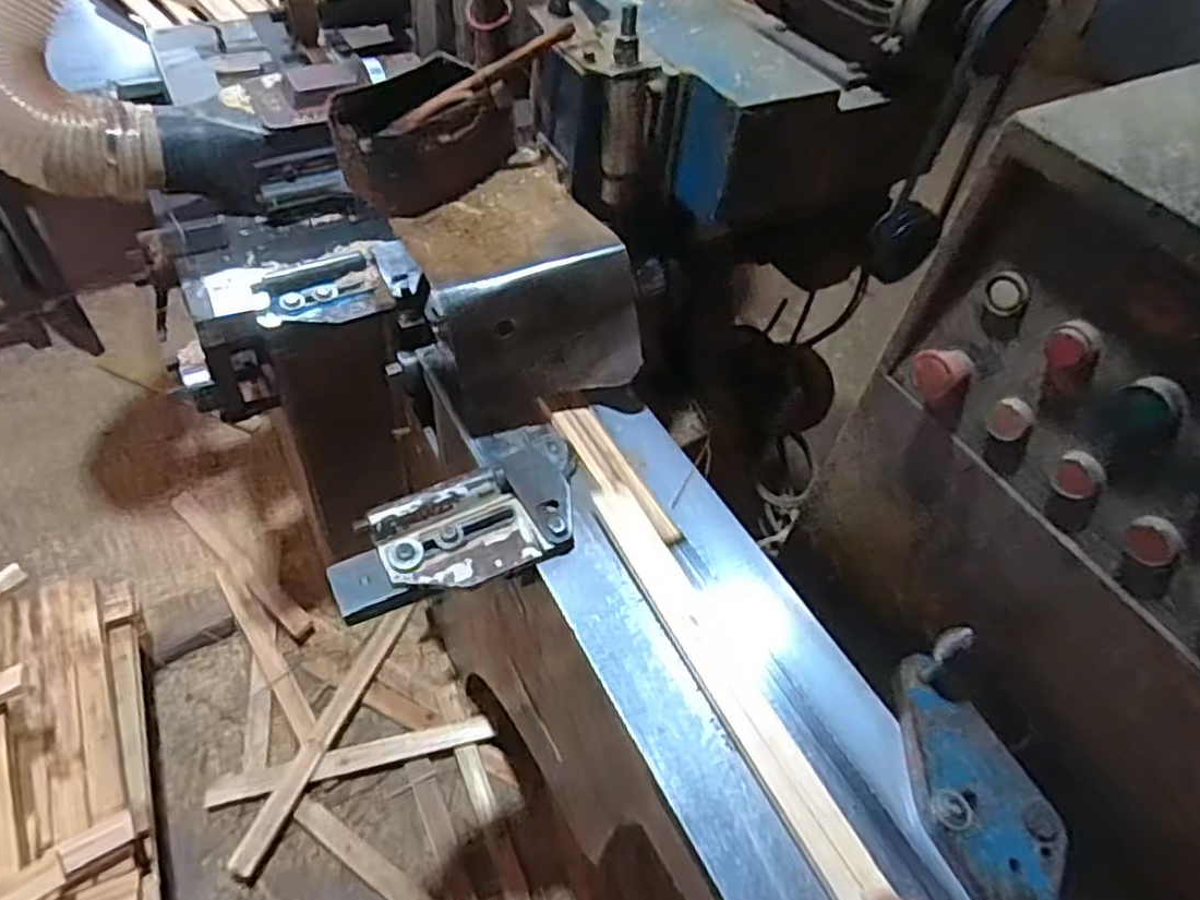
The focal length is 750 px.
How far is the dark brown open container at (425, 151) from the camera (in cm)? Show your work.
Opposite edges: (340, 169), (511, 100)
True size ≈ 20.2 cm
Apparent size = √((511 − 340)² + (169 − 100)²) = 184 px
Distance = focal length × true size ÷ apparent size = 750 × 20.2 ÷ 184 = 82.3 cm
